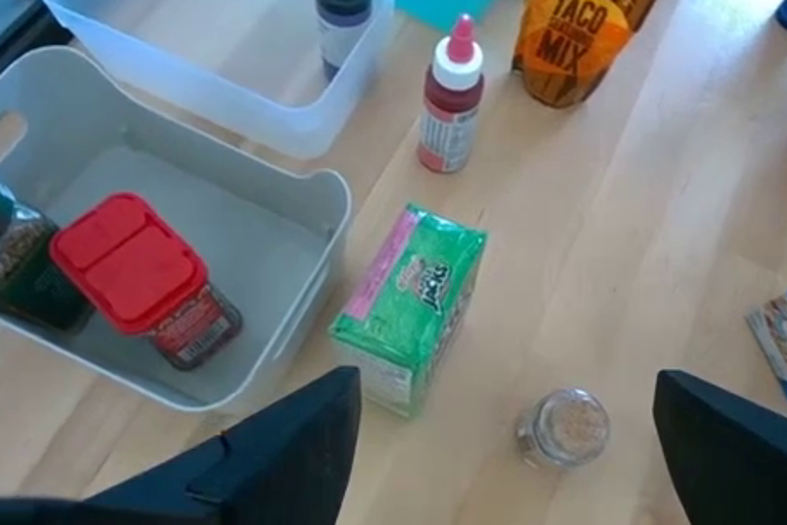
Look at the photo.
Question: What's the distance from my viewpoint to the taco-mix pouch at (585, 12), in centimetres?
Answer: 35.4

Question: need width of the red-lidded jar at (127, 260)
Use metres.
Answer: 0.047

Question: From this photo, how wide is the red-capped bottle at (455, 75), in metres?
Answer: 0.033

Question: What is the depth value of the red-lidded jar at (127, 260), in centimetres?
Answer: 25.6

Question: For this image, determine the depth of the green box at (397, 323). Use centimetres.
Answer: 22.4

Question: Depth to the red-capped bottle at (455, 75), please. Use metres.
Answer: 0.307

